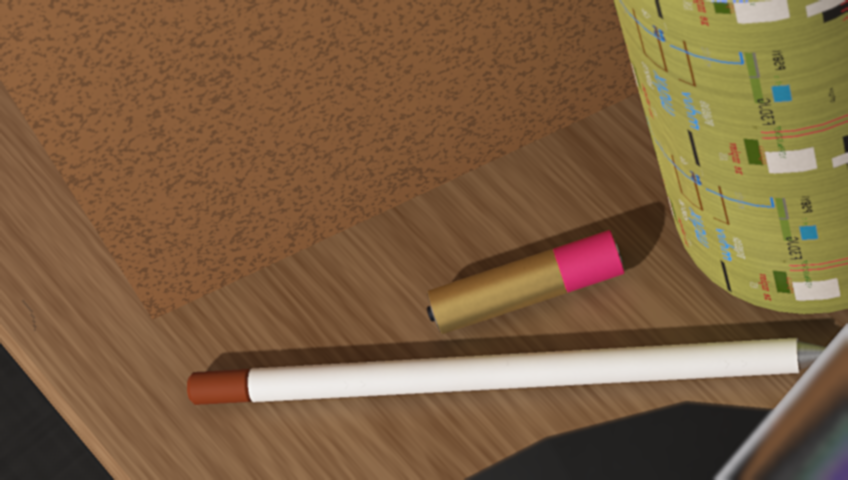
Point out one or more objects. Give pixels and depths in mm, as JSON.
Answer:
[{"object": "pen", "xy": [503, 371], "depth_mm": 629}]

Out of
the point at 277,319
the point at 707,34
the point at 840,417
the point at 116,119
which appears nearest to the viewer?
the point at 840,417

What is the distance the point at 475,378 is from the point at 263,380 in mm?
49

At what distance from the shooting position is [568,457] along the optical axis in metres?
0.36

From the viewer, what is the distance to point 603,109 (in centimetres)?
66.5

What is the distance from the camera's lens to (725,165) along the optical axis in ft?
1.88

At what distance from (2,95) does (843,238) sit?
225 millimetres

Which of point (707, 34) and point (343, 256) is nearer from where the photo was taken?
point (707, 34)

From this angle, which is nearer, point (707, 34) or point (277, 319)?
point (707, 34)

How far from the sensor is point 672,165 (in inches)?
23.36

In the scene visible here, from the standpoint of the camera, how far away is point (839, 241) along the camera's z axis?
23.38 inches

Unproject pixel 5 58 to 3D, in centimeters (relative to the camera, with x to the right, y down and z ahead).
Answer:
(-8.4, -3.6, 56.9)

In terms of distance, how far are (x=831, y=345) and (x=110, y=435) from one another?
13.03 inches

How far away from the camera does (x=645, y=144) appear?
2.159 feet

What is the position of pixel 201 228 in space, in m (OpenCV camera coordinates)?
(-0.050, -0.003, 0.641)

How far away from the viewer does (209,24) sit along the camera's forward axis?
1.919ft

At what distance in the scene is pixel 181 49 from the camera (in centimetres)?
58.8

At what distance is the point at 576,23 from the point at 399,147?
50 millimetres
